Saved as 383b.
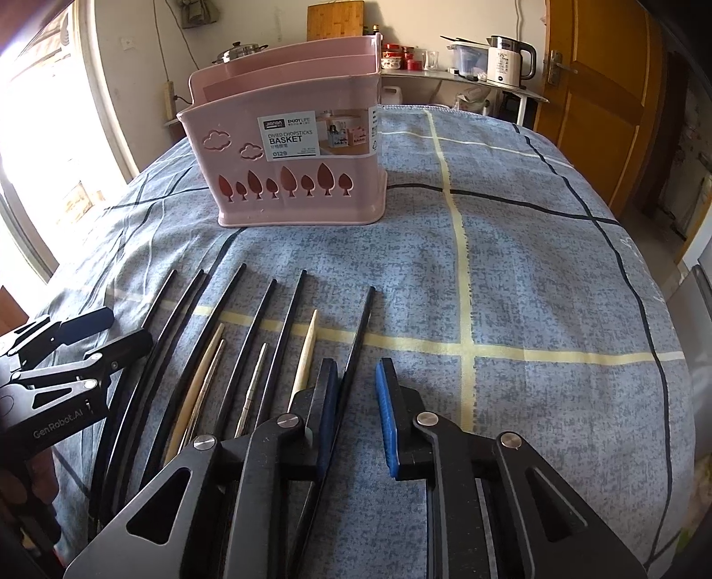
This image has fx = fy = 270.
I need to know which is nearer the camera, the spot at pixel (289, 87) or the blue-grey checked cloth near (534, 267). The spot at pixel (289, 87)
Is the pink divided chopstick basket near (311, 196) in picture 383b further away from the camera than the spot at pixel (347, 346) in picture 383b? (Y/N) Y
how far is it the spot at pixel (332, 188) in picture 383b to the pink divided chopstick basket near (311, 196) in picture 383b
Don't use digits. Two centimetres
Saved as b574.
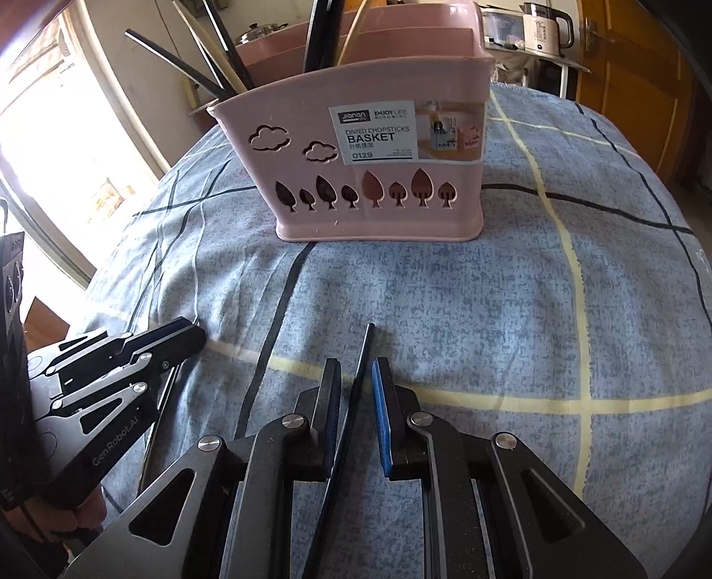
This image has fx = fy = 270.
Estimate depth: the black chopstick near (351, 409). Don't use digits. Twelve centimetres
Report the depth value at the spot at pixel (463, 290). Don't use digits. Fourteen centimetres
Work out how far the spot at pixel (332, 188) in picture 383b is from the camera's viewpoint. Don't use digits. Eighteen centimetres
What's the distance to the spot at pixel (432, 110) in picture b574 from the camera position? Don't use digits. Ten centimetres
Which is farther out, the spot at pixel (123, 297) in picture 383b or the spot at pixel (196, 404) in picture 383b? The spot at pixel (123, 297) in picture 383b
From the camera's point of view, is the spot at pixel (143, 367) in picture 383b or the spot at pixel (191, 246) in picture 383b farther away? The spot at pixel (191, 246) in picture 383b
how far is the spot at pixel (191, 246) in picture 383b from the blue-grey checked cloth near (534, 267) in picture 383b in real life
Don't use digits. Twenty-six centimetres
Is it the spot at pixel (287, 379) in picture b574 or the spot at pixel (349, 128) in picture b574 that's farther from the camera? The spot at pixel (287, 379) in picture b574
